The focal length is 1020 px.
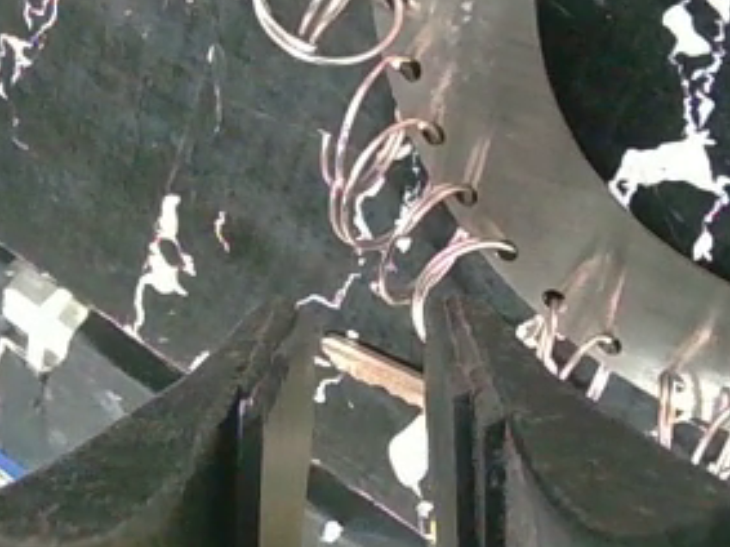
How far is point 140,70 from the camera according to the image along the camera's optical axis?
0.187m

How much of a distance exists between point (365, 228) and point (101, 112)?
0.192ft

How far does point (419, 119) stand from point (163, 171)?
2.36 inches

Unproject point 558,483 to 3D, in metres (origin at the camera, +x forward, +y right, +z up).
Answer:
(0.078, 0.015, -0.016)

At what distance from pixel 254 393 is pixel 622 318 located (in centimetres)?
8.1

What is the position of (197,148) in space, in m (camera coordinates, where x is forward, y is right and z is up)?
(0.191, -0.032, 0.024)

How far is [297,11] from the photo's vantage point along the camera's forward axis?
164mm

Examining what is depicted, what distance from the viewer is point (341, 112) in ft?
0.561

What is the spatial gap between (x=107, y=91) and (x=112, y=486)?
129 mm

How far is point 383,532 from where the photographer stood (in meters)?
0.236

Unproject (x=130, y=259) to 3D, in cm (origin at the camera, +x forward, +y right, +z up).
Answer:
(21.8, -5.0, 0.3)

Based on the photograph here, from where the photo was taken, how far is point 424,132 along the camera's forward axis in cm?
16.5

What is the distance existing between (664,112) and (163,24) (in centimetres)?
8.9

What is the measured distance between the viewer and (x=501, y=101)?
6.08 inches

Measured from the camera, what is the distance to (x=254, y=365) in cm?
11.4

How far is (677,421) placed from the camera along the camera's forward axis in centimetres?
17.1

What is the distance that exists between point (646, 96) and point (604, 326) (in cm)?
4.1

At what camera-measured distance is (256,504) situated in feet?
0.330
